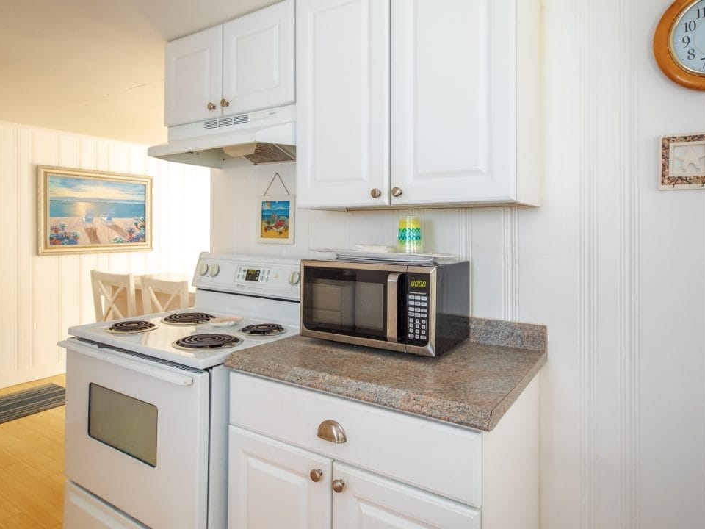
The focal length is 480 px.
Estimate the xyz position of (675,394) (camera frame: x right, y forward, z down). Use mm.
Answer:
(913, 1335, 368)

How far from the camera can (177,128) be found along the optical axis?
86.9 inches

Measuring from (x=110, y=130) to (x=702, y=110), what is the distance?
4.10m

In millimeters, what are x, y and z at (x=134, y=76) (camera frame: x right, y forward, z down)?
(-1227, 2697, -1058)

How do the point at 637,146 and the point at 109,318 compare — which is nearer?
the point at 637,146

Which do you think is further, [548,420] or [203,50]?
[203,50]

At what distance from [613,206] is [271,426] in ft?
3.93

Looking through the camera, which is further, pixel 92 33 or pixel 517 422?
pixel 92 33

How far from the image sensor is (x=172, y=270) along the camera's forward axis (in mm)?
5192

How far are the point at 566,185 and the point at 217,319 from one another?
1474 millimetres

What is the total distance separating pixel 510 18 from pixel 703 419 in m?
1.21

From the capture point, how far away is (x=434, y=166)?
1.39m

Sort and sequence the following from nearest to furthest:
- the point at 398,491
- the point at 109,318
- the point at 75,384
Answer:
the point at 398,491 → the point at 75,384 → the point at 109,318

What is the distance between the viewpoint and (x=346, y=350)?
1514mm

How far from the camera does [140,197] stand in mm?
4764

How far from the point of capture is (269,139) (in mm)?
1769

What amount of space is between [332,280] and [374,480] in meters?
0.64

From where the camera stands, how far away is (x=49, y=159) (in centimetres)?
410

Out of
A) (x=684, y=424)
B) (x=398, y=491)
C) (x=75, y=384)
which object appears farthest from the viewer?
(x=75, y=384)

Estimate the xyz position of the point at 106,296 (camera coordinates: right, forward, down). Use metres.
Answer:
(-1.78, 3.46, 0.23)

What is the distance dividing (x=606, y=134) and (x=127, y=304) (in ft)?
10.3

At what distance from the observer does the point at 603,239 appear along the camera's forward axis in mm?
1431

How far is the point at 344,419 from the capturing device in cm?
120
